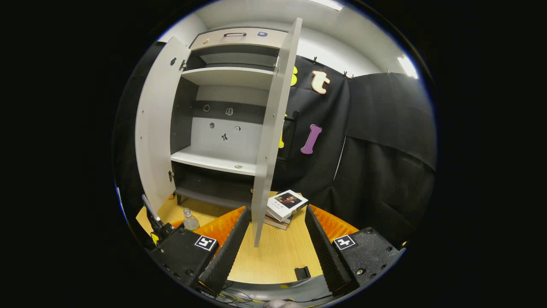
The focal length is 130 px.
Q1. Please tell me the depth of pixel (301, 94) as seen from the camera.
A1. 34.6in

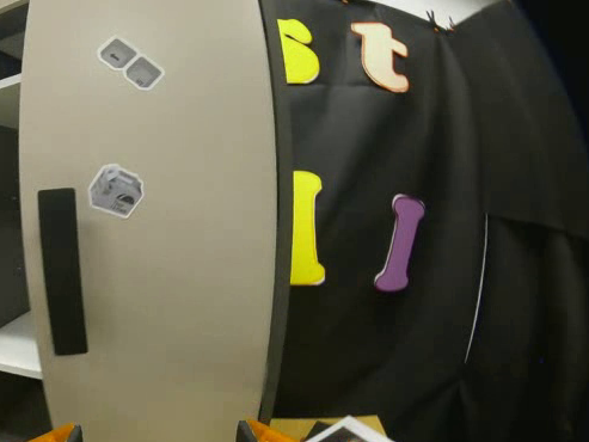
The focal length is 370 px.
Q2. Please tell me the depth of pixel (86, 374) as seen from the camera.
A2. 9.9in

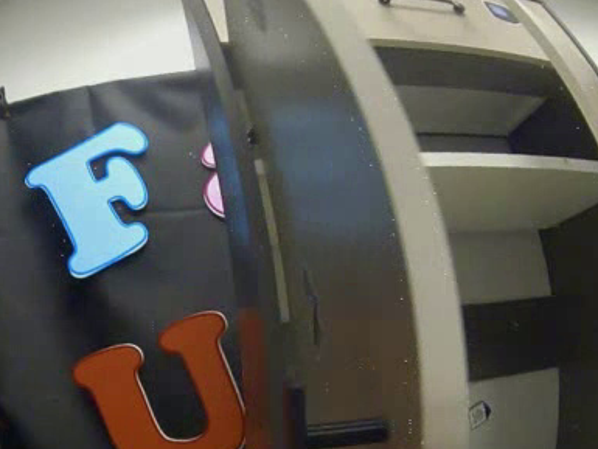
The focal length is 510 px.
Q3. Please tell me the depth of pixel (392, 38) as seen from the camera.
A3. 19.2in

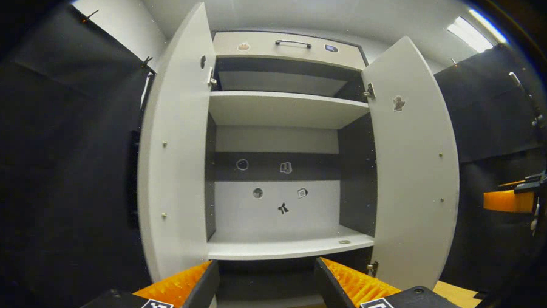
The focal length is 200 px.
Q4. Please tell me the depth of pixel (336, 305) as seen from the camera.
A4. 3.0in

